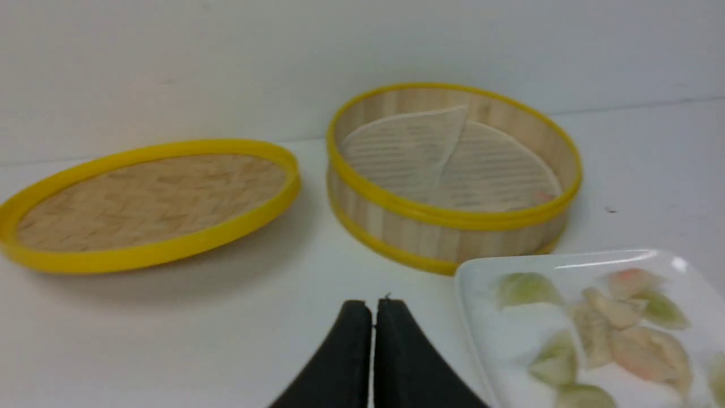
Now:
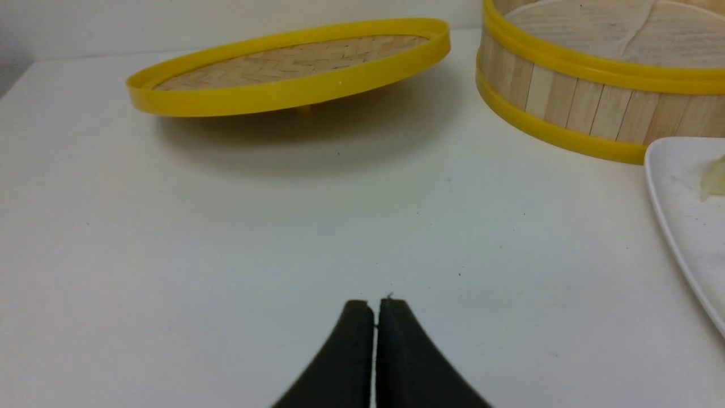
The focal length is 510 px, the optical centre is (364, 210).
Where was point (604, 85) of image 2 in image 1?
[421, 221]
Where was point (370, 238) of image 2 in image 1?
[239, 368]
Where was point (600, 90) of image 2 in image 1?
[418, 225]
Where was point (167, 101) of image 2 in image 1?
[38, 262]
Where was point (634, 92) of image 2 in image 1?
[443, 228]
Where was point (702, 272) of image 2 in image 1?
[493, 376]
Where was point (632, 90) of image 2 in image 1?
[441, 227]
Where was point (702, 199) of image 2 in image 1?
[499, 309]
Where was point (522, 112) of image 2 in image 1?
[365, 233]
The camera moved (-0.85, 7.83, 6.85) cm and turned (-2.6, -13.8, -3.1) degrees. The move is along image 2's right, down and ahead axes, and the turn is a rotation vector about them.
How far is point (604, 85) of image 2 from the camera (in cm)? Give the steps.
Match in image 1: (421, 221)
Lens distortion: small
Without the rotation = (421, 221) rotated by (2.6, 13.8, 3.1) degrees = (551, 204)
Disparity in y = 204 − 85 = 119 px
Pixels from centre = 204 − 210 = -6 px
Depth = (focal length × move down − pixels from centre × move ahead) ÷ disparity = (510 × 7.83 − (-6) × 6.85) ÷ 119 = (3993.3 − (-41.1)) ÷ 119 = 4034.4 ÷ 119 = 33.9 cm
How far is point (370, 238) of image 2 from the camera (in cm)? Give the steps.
Match in image 1: (239, 368)
Lens distortion: small
Without the rotation = (239, 368) rotated by (2.6, 13.8, 3.1) degrees = (358, 335)
Disparity in y = 335 − 238 = 97 px
Pixels from centre = 335 − 210 = 125 px
Depth = (focal length × move down − pixels from centre × move ahead) ÷ disparity = (510 × 7.83 − 125 × 6.85) ÷ 97 = (3993.3 − 856.25) ÷ 97 = 3137.05 ÷ 97 = 32.3 cm
